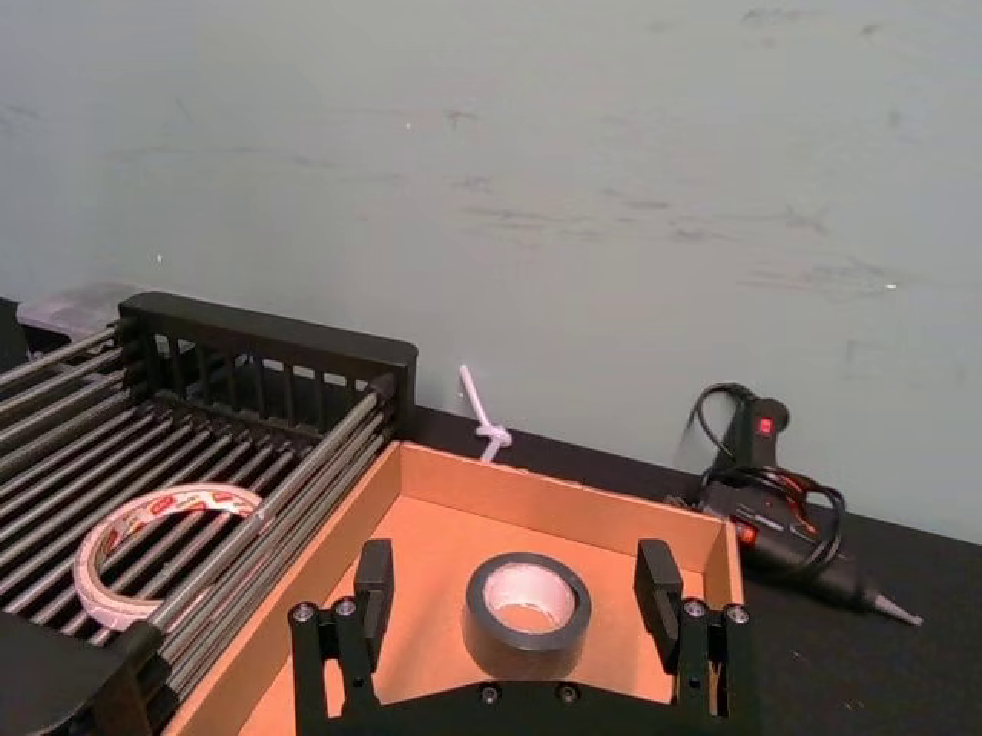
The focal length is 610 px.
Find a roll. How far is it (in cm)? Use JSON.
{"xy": [527, 614], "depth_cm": 30.4}
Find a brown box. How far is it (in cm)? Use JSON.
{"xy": [451, 512], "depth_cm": 37.3}
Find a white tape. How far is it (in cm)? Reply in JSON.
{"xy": [108, 606], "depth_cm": 26.3}
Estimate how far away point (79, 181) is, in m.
0.520
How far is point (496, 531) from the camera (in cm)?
36.1
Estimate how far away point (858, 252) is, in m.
0.350
